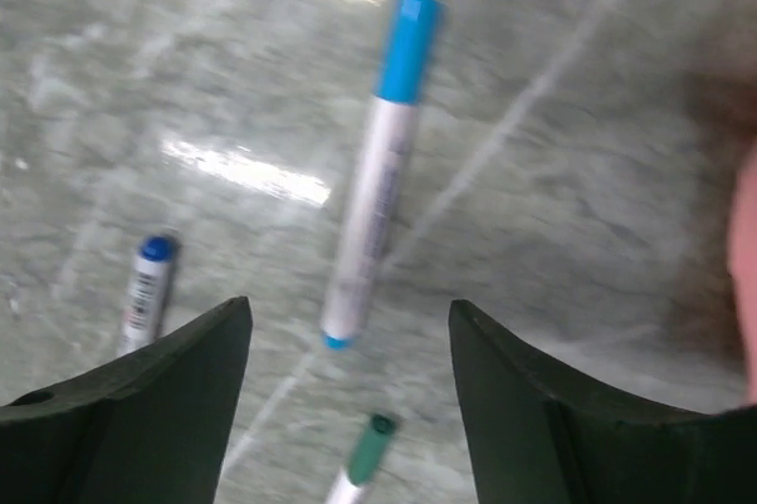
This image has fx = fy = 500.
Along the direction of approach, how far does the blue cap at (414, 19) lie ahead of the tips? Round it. 0.06m.
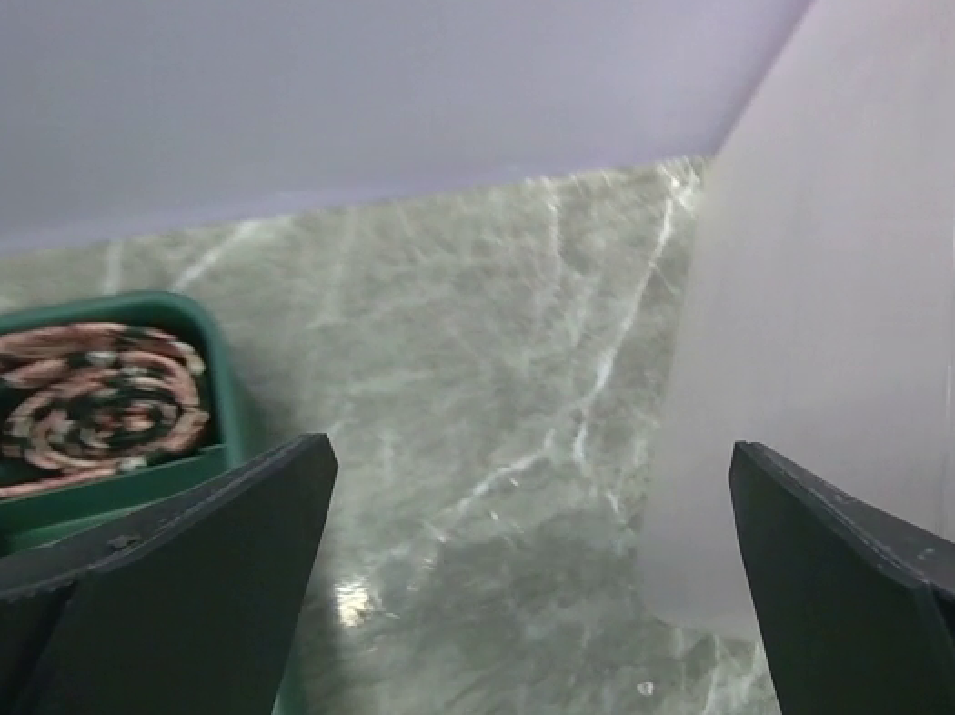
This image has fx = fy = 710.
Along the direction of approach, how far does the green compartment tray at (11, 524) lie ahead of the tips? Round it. 0.05m.
